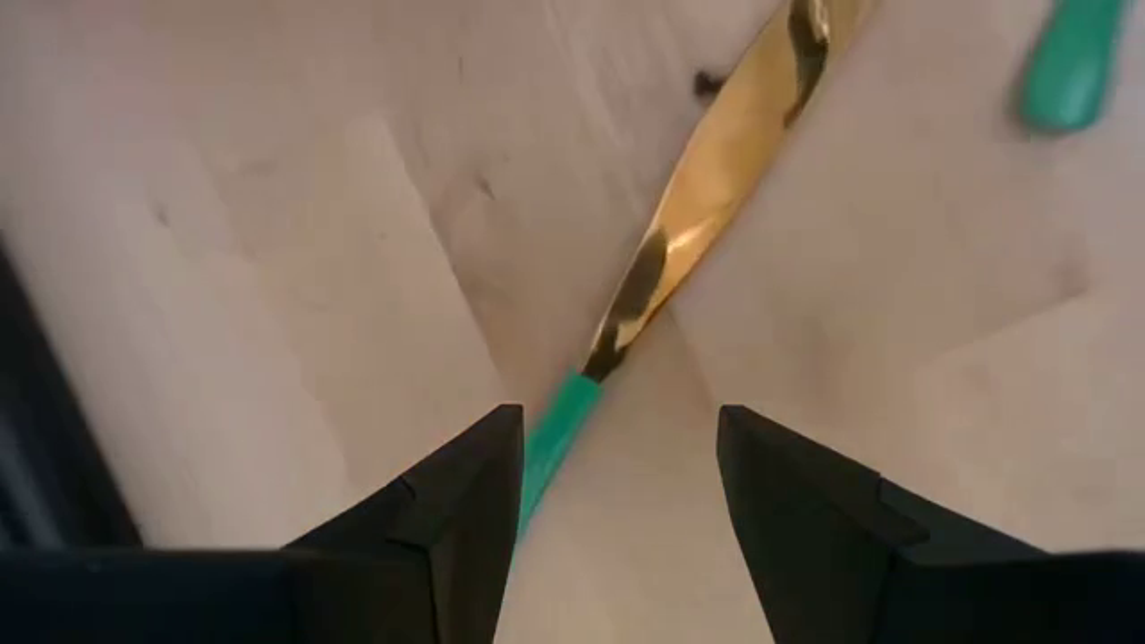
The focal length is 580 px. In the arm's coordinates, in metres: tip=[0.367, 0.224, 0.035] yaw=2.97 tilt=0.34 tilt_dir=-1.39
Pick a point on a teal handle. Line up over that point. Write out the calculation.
Teal handle: at (559, 421)
Where the gripper would land: (635, 398)
Offset right in the image ≈ -0.019 m
Offset up in the image ≈ -0.005 m
Image right, in the arm's axes = (cos(yaw), sin(yaw)) = (cos(2.97), sin(2.97)) = (-0.985, 0.171)
Image up, in the arm's axes = (-sin(yaw), cos(yaw)) = (-0.171, -0.985)
Move = offset right × image right + offset up × image up = -0.019 × (-0.985, 0.171) + (-0.005) × (-0.171, -0.985) = (0.020, 0.002) m
Target = tip + move = (0.367, 0.224) + (0.020, 0.002) = (0.387, 0.226) m
Distance to move = √(0.020² + 0.002²) = 0.02010 m
Lined up already (within 0.02 m)? 0.02010 ≥ 0.02, so no
